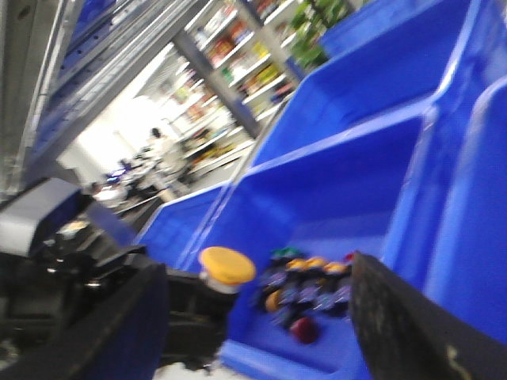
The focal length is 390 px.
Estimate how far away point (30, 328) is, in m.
0.23
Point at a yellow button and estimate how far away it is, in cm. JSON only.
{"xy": [227, 265], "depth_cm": 25.4}
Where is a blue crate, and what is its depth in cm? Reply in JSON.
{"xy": [467, 284], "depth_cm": 29.0}
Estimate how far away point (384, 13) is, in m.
1.47
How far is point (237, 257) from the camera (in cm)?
26.8
